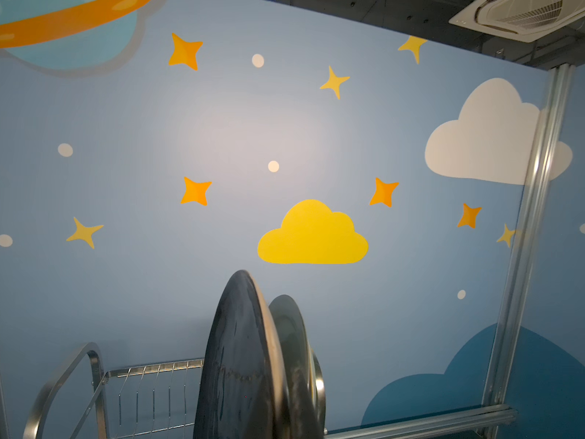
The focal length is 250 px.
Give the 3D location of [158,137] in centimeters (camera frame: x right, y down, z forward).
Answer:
(-23.8, -13.3, 43.2)

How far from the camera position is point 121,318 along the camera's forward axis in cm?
43.3

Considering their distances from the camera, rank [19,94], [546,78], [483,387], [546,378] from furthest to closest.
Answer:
[483,387] > [546,78] > [546,378] > [19,94]

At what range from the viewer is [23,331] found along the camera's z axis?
0.384m

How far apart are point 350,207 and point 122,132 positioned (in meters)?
0.457

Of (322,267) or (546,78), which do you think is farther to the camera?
(546,78)

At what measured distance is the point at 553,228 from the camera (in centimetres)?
66.8

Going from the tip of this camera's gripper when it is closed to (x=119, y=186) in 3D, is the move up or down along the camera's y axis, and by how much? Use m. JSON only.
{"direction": "up", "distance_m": 0.113}

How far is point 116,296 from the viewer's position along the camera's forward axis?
428 millimetres

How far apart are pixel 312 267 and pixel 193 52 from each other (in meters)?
0.439

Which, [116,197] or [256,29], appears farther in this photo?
[256,29]

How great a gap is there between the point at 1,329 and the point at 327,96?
709mm

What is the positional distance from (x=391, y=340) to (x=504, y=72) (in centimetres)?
65.9

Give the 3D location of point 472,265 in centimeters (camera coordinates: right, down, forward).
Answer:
(48.1, 11.9, 68.1)

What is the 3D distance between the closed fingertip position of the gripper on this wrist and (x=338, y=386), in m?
0.611

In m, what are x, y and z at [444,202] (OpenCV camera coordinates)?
(0.372, -0.035, 0.633)

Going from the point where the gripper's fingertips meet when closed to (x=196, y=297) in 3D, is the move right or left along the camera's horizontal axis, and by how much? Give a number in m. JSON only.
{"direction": "left", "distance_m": 0.188}

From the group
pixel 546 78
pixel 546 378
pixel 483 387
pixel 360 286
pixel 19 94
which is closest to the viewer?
pixel 19 94

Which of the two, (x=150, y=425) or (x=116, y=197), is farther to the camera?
(x=150, y=425)

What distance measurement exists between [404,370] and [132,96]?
0.840 m

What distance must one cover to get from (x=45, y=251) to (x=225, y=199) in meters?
0.316

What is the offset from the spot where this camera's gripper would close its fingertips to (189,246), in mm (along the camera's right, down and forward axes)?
(-194, -8, 372)

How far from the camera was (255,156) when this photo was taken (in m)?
0.485

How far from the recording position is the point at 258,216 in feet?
1.626

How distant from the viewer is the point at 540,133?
2.260 feet

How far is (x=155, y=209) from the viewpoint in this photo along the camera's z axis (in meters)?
0.438

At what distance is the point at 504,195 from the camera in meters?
0.687
